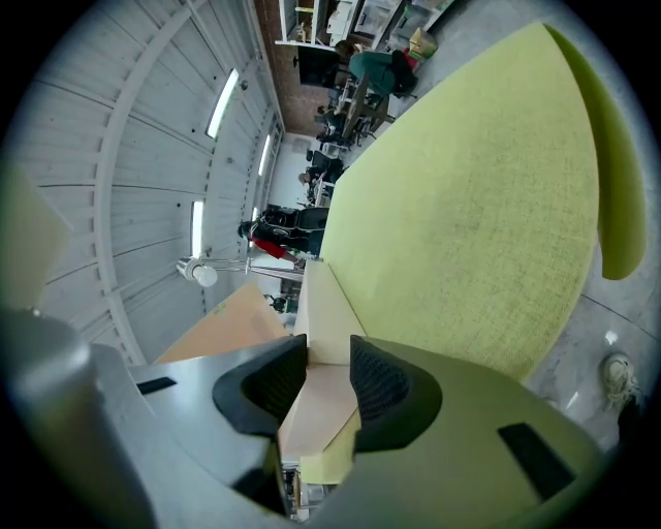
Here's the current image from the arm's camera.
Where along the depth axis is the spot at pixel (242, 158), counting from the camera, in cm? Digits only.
328.2
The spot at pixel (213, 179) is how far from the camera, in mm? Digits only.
2447
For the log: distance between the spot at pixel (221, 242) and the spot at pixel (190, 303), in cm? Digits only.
163.7
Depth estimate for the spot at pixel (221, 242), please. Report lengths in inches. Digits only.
134.1
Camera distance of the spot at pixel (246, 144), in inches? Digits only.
126.4
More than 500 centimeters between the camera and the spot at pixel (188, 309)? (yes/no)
no
